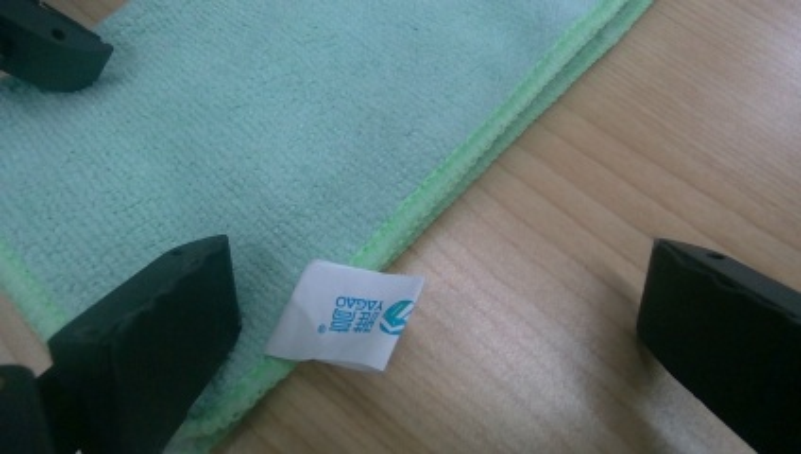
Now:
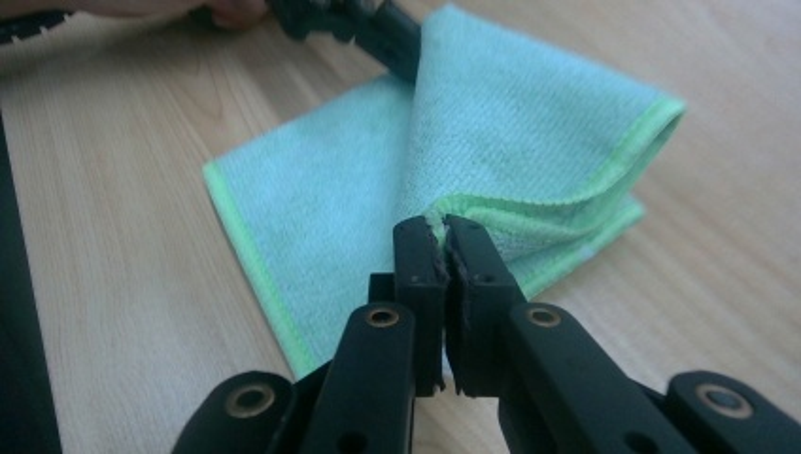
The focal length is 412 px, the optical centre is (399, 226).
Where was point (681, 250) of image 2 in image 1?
[582, 170]
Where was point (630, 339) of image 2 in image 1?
[535, 300]
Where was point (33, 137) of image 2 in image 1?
out of view
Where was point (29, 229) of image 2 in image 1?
out of view
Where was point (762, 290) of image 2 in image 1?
[680, 204]
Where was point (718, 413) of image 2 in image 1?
on the gripper
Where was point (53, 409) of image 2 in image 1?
out of view
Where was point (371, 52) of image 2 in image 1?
moved
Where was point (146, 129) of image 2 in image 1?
out of view
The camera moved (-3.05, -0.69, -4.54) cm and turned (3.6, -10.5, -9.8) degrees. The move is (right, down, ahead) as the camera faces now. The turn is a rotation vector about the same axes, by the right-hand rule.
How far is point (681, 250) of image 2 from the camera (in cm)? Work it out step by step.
Same point in image 1: (582, 170)
Lens distortion: small
With the camera's turn undone = (582, 170) rotated by (-3.6, 10.5, 9.8) degrees = (686, 234)
Parallax in y = 234 − 250 = -16 px
Pixels from centre = 234 − 226 = 8 px
Depth = (focal length × move down − pixels from centre × move ahead) / parallax = (412 × (-0.69) − 8 × (-4.54)) / (-16) = (-284.28 − (-36.32)) / (-16) = -247.96 / (-16) = 15.5 cm
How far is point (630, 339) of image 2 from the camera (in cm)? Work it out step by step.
Same point in image 1: (535, 300)
Lens distortion: small
With the camera's turn undone = (535, 300) rotated by (-3.6, 10.5, 9.8) degrees = (609, 365)
Parallax in y = 365 − 339 = 26 px
Pixels from centre = 365 − 226 = 139 px
Depth = (focal length × move down − pixels from centre × move ahead) / parallax = (412 × (-0.69) − 139 × (-4.54)) / 26 = (-284.28 − (-631.06)) / 26 = 346.78 / 26 = 13.3 cm
